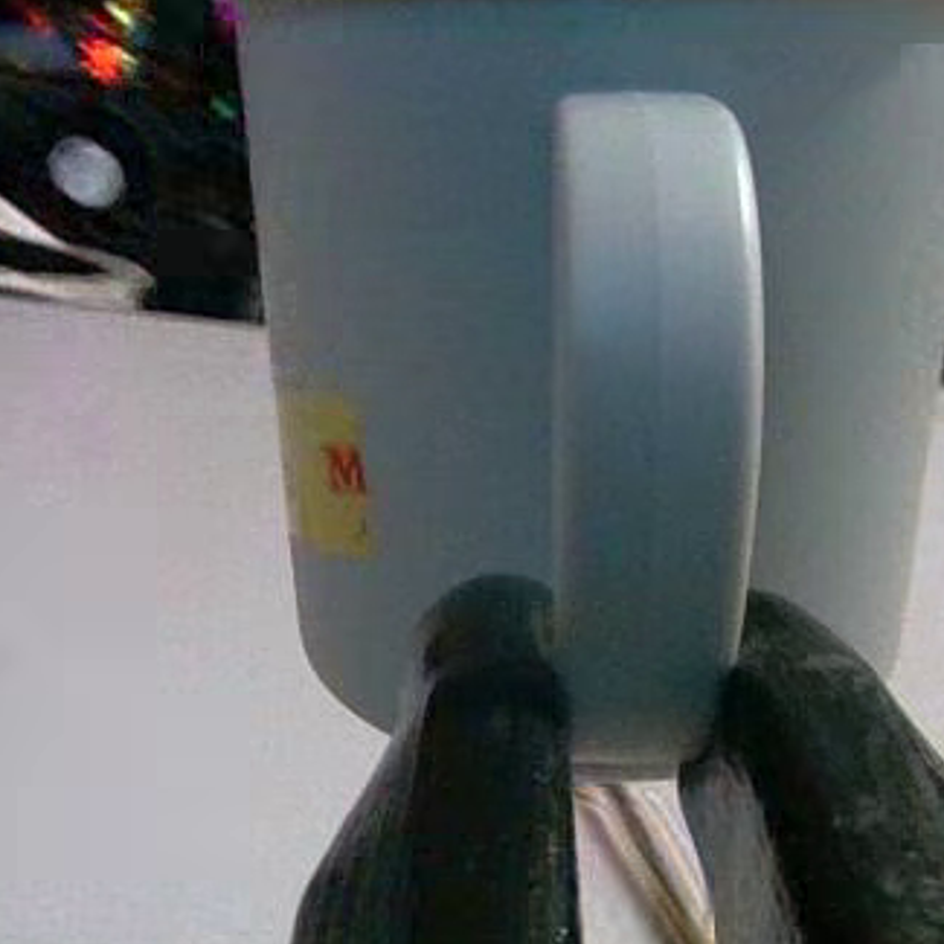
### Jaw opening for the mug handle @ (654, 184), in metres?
0.014m

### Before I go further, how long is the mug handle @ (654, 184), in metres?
0.051m

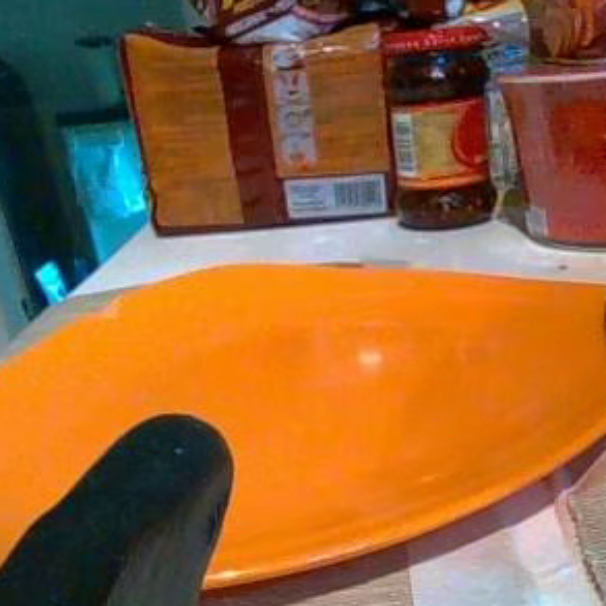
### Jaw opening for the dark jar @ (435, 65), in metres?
0.055m

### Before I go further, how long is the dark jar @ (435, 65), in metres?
0.108m

